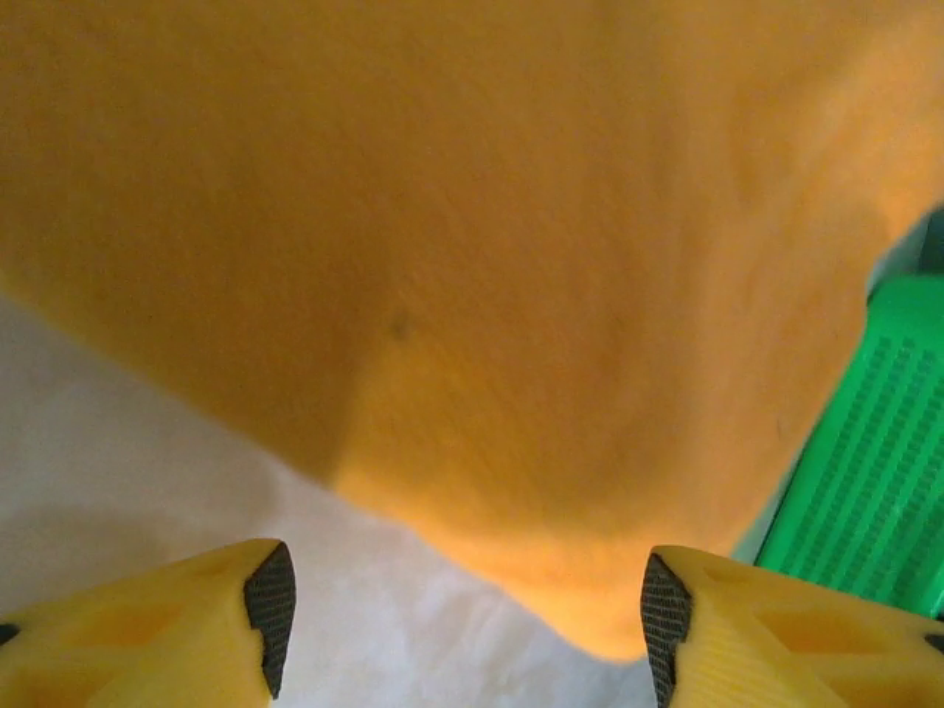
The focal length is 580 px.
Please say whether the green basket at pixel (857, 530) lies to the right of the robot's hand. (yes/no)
yes
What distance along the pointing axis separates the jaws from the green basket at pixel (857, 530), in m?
0.217 metres or so.
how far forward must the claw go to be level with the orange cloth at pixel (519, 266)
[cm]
It's 4.9 centimetres.
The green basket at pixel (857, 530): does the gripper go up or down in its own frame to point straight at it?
It's down in the gripper's frame.
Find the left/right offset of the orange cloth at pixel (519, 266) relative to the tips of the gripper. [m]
I'd say 0.011 metres to the right.
